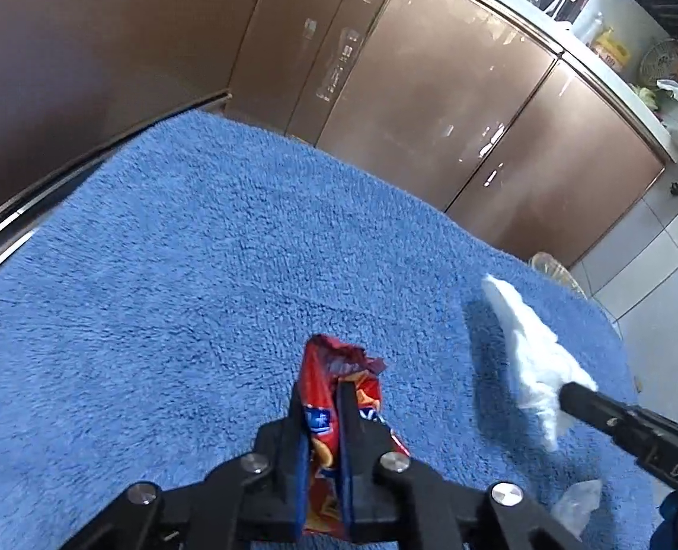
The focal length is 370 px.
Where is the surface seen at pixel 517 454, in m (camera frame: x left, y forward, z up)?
(-0.116, 0.193, -0.113)

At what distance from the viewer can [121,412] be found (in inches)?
4.76

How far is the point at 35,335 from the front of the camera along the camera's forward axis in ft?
0.39

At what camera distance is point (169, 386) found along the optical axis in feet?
0.45

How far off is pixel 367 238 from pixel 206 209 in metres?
0.11

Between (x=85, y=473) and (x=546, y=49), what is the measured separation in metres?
1.08

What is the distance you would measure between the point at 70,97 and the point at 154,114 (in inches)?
4.82

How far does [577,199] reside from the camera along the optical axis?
899mm

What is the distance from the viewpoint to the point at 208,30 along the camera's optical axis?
0.30 m

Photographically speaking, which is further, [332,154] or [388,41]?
[332,154]

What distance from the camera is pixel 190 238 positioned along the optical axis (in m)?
0.19

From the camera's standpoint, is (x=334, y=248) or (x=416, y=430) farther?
(x=334, y=248)

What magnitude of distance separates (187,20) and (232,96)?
186mm

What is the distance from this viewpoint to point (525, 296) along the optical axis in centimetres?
30.6

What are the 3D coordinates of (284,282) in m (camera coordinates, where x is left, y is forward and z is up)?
(0.030, 0.201, -0.004)

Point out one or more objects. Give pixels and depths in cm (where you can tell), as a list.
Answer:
- tissue (525, 348): 18.8 cm
- red snack wrapper (338, 365): 10.5 cm
- small clear plastic scrap (577, 502)
- blue rug (152, 282): 16.5 cm

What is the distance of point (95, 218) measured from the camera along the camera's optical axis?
0.17 metres

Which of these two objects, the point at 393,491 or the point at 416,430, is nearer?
the point at 393,491
